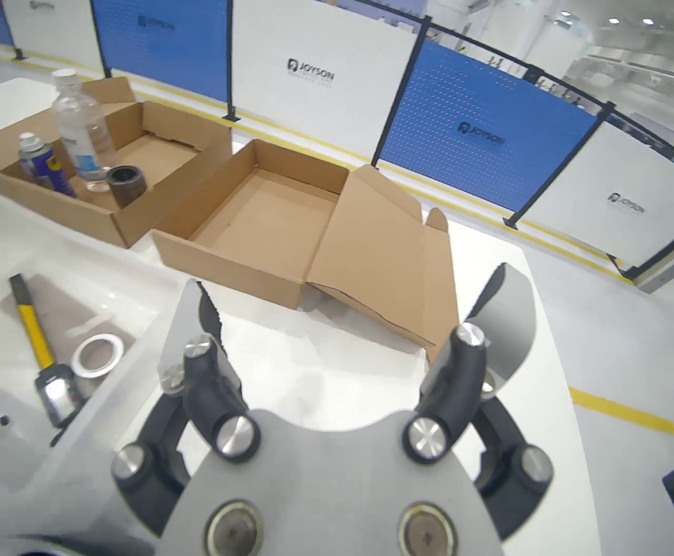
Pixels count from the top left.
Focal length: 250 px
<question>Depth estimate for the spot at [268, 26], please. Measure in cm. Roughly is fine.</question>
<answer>188</answer>
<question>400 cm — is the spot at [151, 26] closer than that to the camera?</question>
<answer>yes</answer>
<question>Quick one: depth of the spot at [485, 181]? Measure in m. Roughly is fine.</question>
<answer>2.23</answer>
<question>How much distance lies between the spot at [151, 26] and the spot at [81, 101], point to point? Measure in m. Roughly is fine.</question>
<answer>2.88</answer>
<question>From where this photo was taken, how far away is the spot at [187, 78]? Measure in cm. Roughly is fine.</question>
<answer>229</answer>
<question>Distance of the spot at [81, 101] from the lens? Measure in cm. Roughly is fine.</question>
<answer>32</answer>
